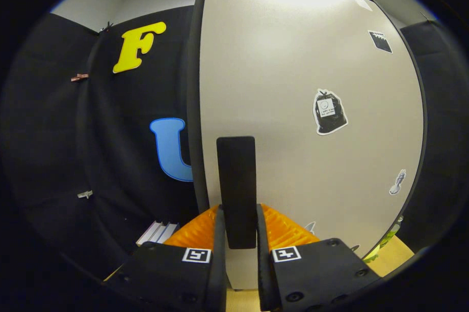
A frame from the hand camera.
Relative to the beige shoe cabinet door @ (309, 98), which way is the black door handle @ (236, 190) in the photo: right or left? Answer: left
If the gripper fingers can only open to 5 centimetres, is the black door handle @ (236, 190) too wide to fit between them? True or false? Answer: false
Hey, in this wrist-cam shot, is the beige shoe cabinet door @ (309, 98) down or up from the black door handle @ (236, 190)? Answer: up
